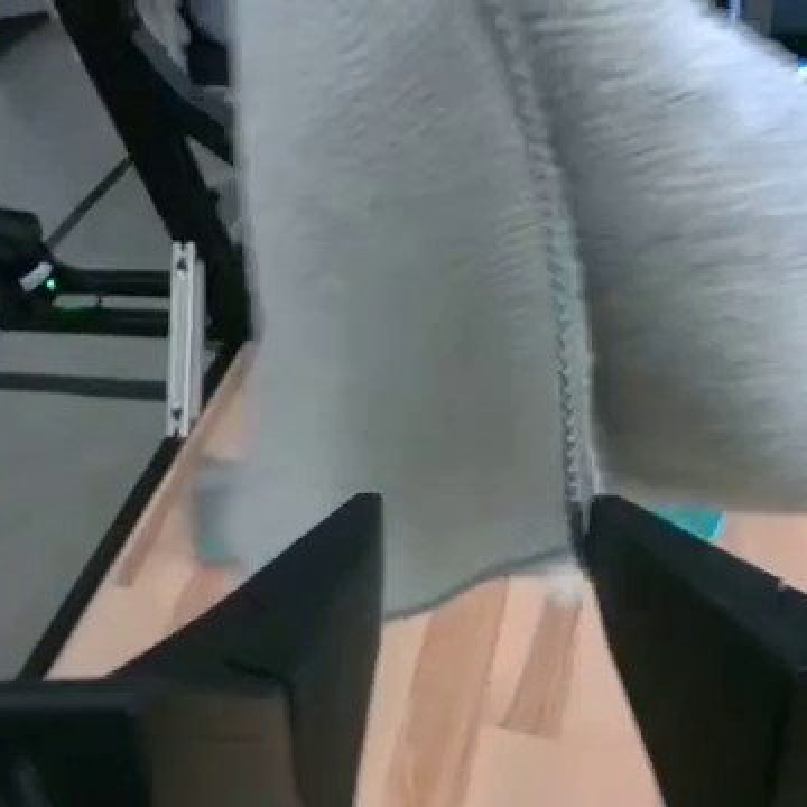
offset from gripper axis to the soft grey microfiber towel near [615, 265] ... right 1.8 cm, then up 3.5 cm
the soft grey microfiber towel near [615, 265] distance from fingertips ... 4.4 cm
